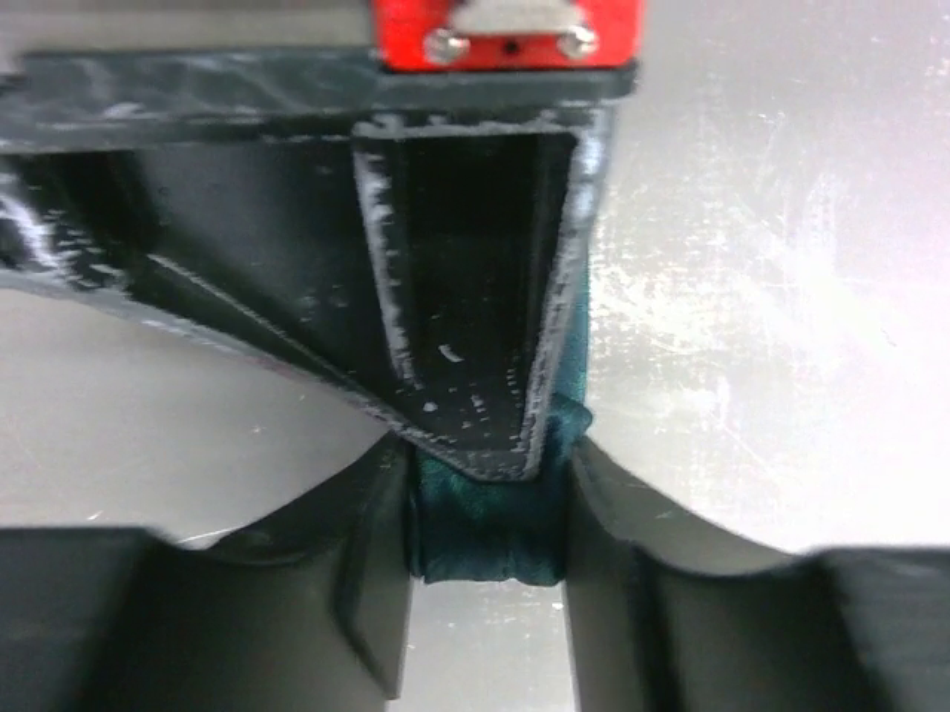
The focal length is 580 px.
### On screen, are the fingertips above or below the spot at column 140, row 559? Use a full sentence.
The fingertips appear above the spot at column 140, row 559 in the image.

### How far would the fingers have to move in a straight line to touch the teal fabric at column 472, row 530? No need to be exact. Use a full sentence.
Measured from the fingertips, the teal fabric is 3 cm away.

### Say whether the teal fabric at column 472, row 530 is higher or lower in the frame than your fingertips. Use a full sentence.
In the frame, the teal fabric at column 472, row 530 appears lower than the fingertips.

